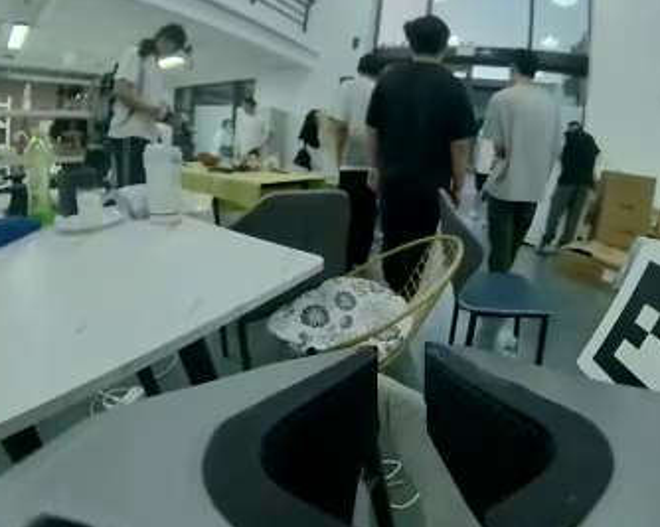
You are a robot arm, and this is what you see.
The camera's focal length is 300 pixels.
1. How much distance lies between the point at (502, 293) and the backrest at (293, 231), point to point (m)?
Straight line: 0.88 metres.
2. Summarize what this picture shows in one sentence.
Several people stand and walk in a bright indoor space with tables, assorted chairs and cardboard boxes, seen past dark gripper jaws in the foreground.
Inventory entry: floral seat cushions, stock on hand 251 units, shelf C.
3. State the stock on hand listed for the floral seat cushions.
251 units
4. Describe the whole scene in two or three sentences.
A white table holding a green bottle, a white jug and other items stands on the left, next to a grey chair and a gold wire-framed chair with a floral cushion. Behind them, several people are standing around a large room with tall windows, most with their backs to the camera. Cardboard boxes sit on the right, near a board with a black-and-white square marker pattern.
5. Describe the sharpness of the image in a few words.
Soft and somewhat blurry.
